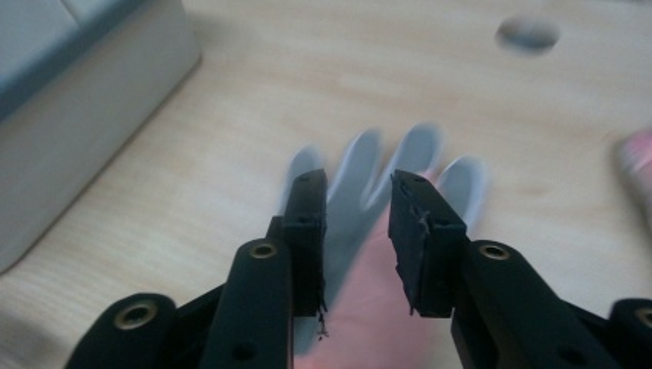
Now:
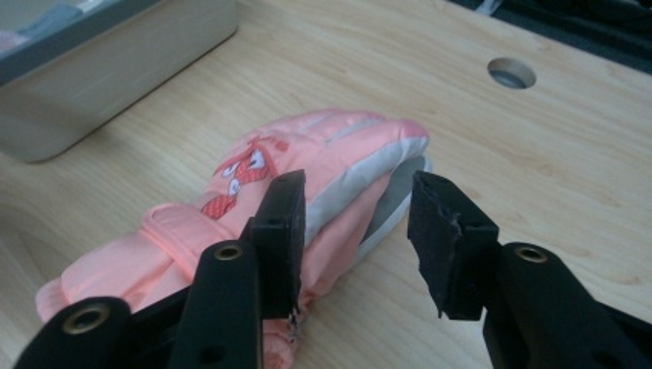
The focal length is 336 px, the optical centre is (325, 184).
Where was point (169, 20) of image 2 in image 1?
[117, 66]
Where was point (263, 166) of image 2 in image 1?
hidden
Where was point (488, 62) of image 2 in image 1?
[495, 31]
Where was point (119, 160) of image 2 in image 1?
[93, 252]
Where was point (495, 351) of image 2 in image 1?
on the gripper
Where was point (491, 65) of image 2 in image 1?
[499, 33]
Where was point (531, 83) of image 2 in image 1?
[552, 43]
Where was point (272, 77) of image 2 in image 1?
[256, 104]
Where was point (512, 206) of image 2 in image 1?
[587, 196]
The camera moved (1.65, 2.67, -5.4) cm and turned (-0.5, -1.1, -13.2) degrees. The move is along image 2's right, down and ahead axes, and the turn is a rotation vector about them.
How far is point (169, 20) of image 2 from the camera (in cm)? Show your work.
Match in image 1: (117, 66)
Lens distortion: small
Corrected for the turn = (117, 66) rotated by (0.5, 1.1, 13.2) degrees = (157, 21)
Shift in x = 157 - 169 = -12 px
Pixels from centre = 157 - 325 = -168 px
Depth = (focal length × move right - pixels from centre × move ahead) / shift = (336 × 1.65 - (-168) × (-5.4)) / (-12) = (554.4 - 907.2) / (-12) = -352.8 / (-12) = 29.4 cm
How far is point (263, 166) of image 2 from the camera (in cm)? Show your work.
Match in image 1: hidden, so can't triangulate
Depth by eye ≈ 16.8 cm
